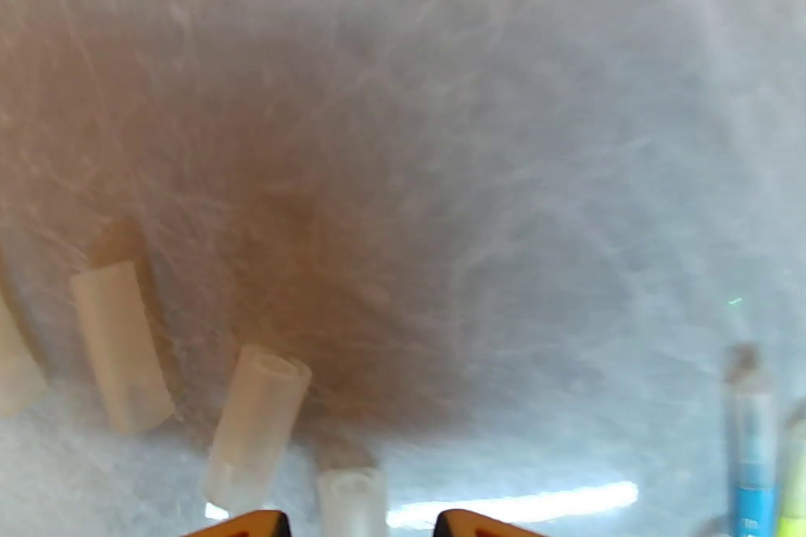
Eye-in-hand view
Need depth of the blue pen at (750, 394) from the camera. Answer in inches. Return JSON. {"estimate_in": 4.7}
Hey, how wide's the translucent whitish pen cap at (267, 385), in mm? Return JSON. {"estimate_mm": 16}
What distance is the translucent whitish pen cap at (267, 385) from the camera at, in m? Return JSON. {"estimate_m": 0.115}
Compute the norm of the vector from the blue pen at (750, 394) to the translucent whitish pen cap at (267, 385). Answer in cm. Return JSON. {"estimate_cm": 13.9}
